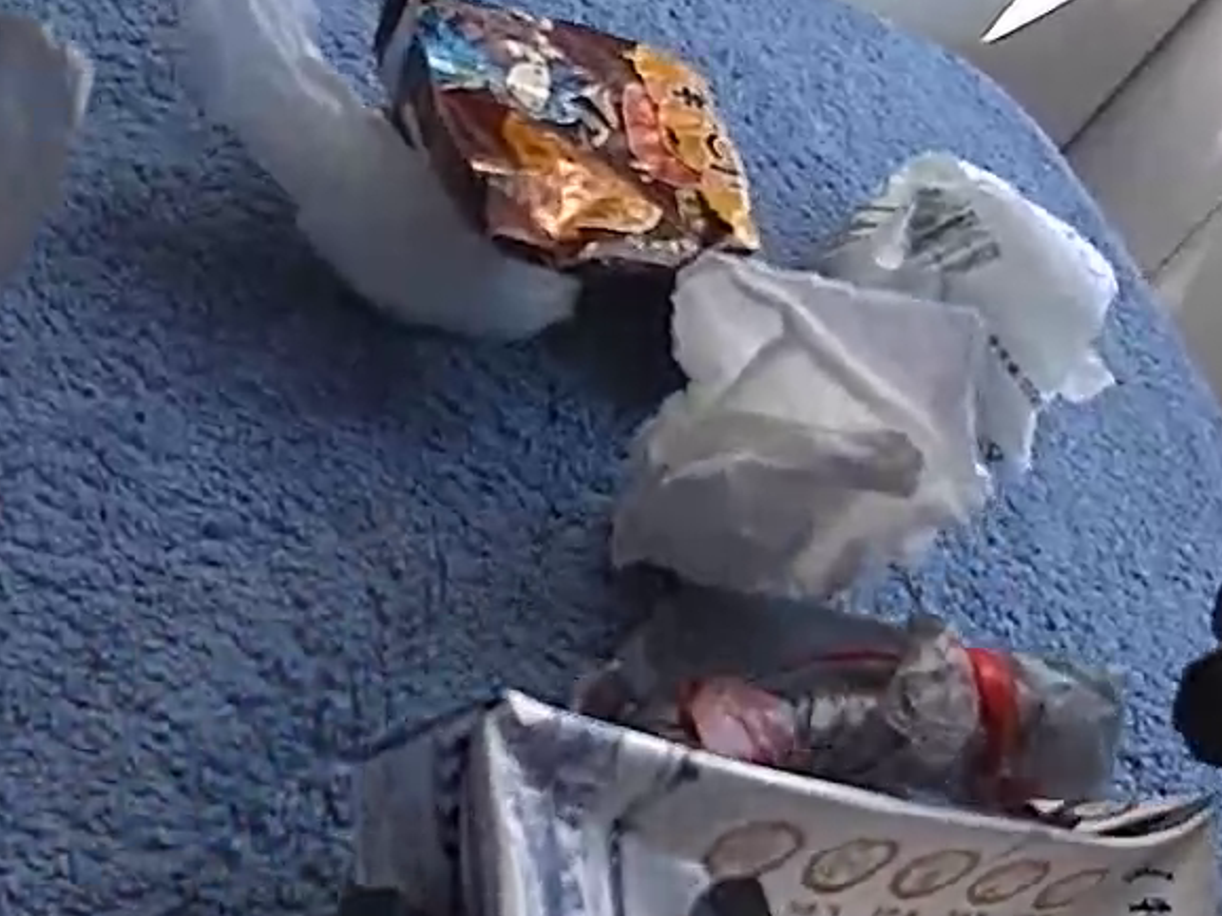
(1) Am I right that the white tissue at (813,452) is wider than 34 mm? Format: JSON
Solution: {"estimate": true}
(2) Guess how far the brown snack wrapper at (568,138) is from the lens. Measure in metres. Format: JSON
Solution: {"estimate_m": 0.218}
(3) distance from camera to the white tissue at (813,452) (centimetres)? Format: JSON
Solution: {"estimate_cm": 17.6}
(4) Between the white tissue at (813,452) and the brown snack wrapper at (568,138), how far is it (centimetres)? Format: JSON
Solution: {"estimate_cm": 8.1}
